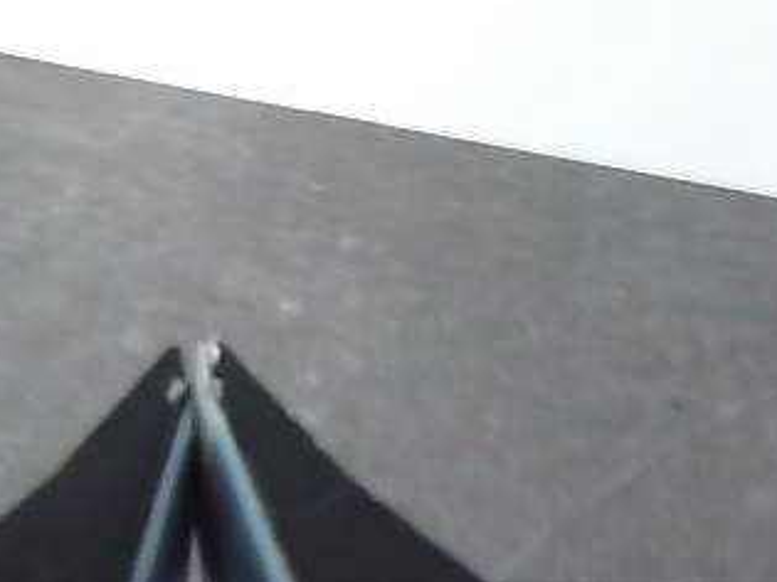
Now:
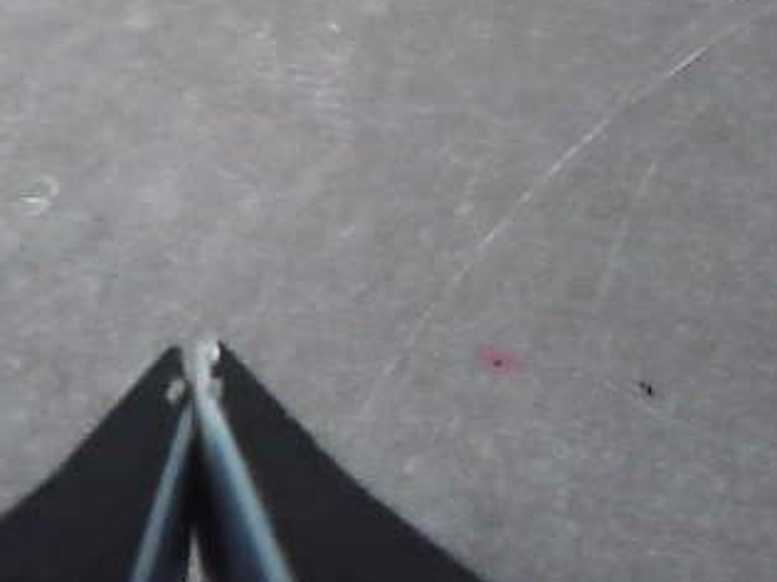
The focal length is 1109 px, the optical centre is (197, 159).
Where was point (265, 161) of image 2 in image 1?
hidden
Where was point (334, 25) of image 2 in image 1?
[313, 379]
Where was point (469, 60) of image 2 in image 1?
[431, 442]
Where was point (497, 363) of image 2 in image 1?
out of view
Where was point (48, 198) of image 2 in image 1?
hidden
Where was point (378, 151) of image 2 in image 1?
hidden
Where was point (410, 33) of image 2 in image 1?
[381, 401]
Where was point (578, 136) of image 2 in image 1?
[520, 548]
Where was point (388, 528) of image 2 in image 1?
on the gripper
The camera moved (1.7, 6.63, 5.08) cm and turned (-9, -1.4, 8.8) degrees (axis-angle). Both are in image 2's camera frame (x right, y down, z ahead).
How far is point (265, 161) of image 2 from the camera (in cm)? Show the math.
In image 1: hidden, so can't triangulate
Estimated depth ~ 38.3 cm
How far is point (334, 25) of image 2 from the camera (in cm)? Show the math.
In image 1: (313, 379)
Lens distortion: small
Corrected for the turn = (313, 379) rotated by (9, 1.4, -8.8) degrees = (357, 181)
Disparity in y = 181 - 25 = 156 px
Pixels from centre = 181 - 159 = 22 px
Depth = (focal length * move down - pixels from centre * move ahead) / disparity = (1109 * 6.63 - 22 * 5.08) / 156 = (7352.67 - 111.76) / 156 = 7240.91 / 156 = 46.4 cm
